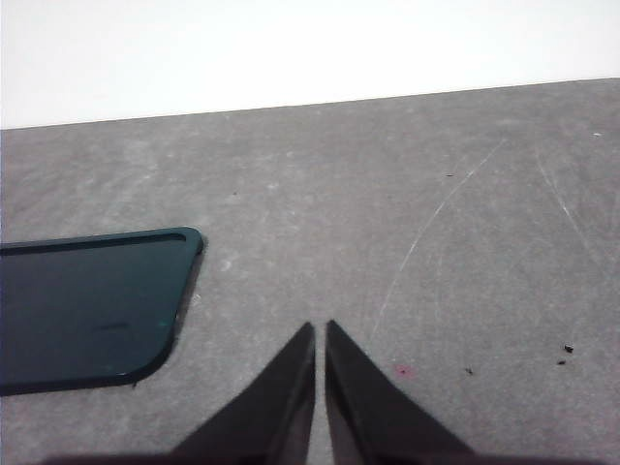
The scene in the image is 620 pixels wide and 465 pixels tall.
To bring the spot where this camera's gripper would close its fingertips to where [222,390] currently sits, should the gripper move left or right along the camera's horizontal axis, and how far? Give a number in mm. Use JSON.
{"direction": "left", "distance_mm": 56}

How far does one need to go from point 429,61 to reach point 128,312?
559 mm

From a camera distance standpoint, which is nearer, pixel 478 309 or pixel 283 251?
pixel 478 309

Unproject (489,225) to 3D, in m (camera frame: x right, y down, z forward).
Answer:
(0.147, -0.005, 0.376)

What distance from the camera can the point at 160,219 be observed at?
42.5 centimetres

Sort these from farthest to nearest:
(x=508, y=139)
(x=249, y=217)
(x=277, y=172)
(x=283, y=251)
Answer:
(x=508, y=139) > (x=277, y=172) > (x=249, y=217) > (x=283, y=251)

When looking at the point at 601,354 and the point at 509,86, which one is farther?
the point at 509,86

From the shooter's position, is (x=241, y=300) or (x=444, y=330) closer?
(x=444, y=330)

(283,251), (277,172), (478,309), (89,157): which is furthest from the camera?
(89,157)

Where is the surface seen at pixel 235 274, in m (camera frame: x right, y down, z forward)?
(-0.064, 0.034, 0.343)

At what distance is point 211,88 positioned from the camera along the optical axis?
0.671m

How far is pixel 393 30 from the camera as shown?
25.01 inches

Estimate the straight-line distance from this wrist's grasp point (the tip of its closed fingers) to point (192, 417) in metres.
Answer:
0.154

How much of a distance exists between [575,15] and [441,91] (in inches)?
8.27

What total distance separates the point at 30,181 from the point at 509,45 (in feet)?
2.211

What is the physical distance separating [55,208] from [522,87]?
670 mm

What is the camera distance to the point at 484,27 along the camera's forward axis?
63.8 cm

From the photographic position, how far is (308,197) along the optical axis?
1.449 feet

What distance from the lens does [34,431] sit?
0.239 m

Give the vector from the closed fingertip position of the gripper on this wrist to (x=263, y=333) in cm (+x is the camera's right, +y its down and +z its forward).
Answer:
(-3.6, 3.8, 16.5)

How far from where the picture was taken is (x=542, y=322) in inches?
10.96

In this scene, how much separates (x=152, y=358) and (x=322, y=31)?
20.81 inches

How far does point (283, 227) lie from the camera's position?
0.397 m

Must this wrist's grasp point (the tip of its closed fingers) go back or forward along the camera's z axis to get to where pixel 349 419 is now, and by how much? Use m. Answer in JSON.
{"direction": "back", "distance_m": 0.041}

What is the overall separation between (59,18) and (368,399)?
0.726 m

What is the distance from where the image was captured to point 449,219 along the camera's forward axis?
1.271 ft

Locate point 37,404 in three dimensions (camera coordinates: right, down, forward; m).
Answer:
(-0.163, 0.101, 0.254)
